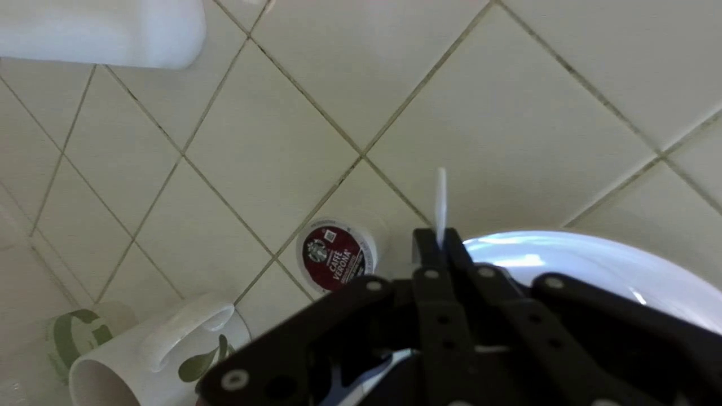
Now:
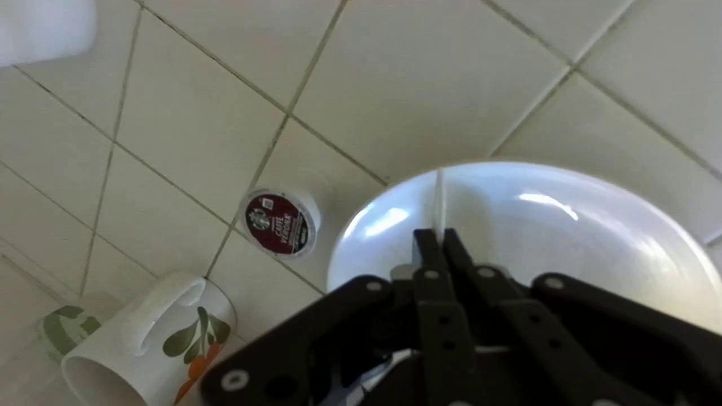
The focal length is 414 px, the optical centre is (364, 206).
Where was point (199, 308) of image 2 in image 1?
[221, 336]
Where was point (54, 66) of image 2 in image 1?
[148, 78]
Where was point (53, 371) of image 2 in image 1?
[49, 376]
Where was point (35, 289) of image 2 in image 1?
[53, 288]
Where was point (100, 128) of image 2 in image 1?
[172, 140]
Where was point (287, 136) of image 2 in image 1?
[356, 176]
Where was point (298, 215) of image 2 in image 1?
[358, 253]
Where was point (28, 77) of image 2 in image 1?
[120, 84]
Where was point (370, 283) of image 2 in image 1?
on the gripper
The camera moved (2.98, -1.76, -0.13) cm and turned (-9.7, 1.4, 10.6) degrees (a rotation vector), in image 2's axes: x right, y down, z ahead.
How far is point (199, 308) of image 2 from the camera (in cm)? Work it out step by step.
Match in image 1: (221, 336)
Lens distortion: small
Corrected for the turn = (221, 336) rotated by (9.7, -1.4, -10.6) degrees = (235, 287)
Shift in x = 235 − 199 = 36 px
Pixels from centre = 235 − 364 = -129 px
Depth = (focal length × move right − pixels from centre × move ahead) / shift = (414 × 2.98 − (-129) × (-0.13)) / 36 = (1233.72 − 16.77) / 36 = 1216.95 / 36 = 33.8 cm
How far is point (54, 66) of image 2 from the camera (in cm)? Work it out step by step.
Match in image 1: (148, 78)
Lens distortion: small
Corrected for the turn = (148, 78) rotated by (9.7, -1.4, -10.6) degrees = (93, 42)
Shift in x = 93 − 54 = 39 px
Pixels from centre = 93 − 364 = -271 px
Depth = (focal length × move right − pixels from centre × move ahead) / shift = (414 × 2.98 − (-271) × (-0.13)) / 39 = (1233.72 − 35.23) / 39 = 1198.49 / 39 = 30.7 cm
